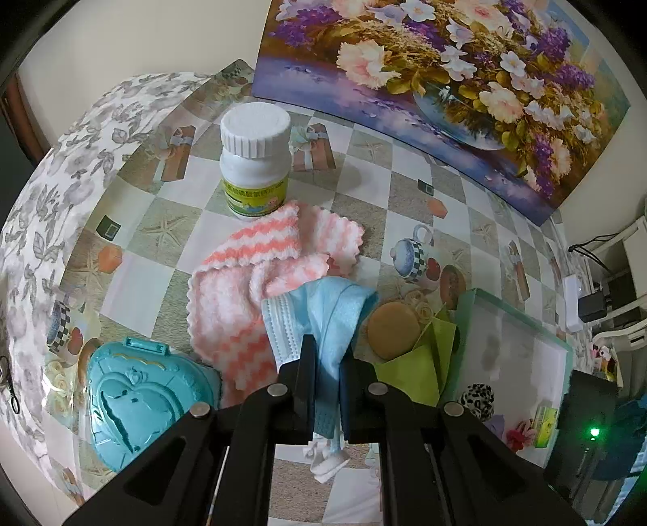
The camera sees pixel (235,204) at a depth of 200mm.
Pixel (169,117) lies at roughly 223mm from the camera.
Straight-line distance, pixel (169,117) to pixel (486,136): 451mm.
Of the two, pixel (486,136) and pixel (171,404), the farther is pixel (486,136).
